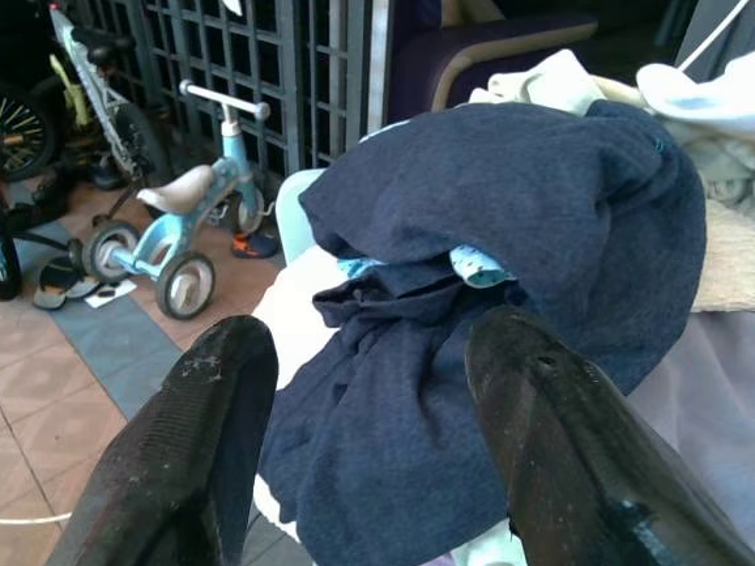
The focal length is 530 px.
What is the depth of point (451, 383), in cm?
23.4
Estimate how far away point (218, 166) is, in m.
1.345
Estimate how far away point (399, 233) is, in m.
0.239
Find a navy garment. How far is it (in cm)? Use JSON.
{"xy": [588, 208], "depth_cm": 18.8}
